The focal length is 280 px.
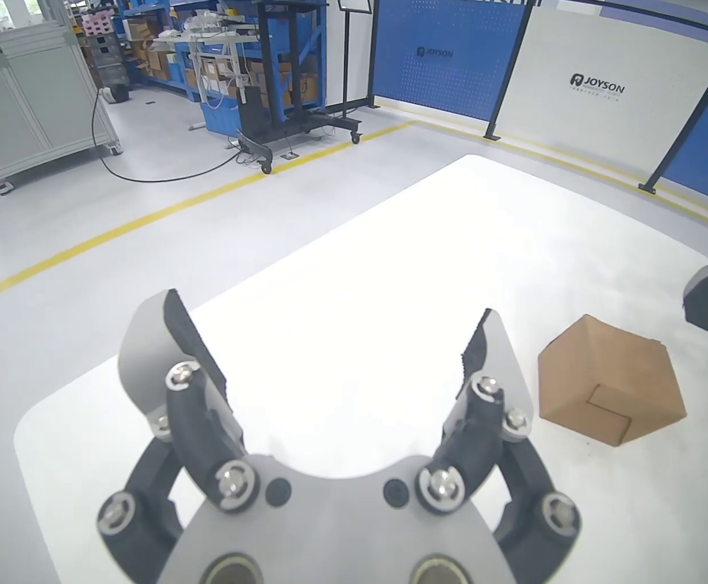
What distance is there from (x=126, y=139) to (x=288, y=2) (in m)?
1.918

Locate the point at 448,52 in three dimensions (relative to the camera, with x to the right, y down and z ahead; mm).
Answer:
(932, -2341, 2648)

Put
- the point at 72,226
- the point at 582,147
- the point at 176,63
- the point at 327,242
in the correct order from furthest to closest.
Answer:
the point at 176,63 → the point at 582,147 → the point at 72,226 → the point at 327,242

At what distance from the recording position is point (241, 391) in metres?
0.263

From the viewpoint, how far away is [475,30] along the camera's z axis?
7.931ft

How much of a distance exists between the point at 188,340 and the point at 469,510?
3.59 inches

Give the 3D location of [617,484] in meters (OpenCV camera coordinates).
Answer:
(0.243, 0.176, 0.233)

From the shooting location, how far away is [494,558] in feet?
0.156

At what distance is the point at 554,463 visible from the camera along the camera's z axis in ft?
0.798

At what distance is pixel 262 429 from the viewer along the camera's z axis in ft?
0.786

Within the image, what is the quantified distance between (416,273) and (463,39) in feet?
10.762

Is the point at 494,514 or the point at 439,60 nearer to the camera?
the point at 494,514

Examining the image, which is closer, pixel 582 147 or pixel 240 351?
pixel 240 351

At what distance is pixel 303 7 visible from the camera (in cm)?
177.2

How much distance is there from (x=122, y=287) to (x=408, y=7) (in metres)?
3.565

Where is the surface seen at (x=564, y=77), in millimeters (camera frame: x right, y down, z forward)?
(1750, -1781, 2210)

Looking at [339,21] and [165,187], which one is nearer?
[165,187]

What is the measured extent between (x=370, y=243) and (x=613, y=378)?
1.091 feet

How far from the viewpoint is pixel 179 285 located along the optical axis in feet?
3.899

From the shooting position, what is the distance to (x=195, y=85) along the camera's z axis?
2.987 metres

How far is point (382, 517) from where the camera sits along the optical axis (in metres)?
0.053

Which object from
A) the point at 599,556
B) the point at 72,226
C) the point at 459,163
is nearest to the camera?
the point at 599,556

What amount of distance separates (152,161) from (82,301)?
1.524 m
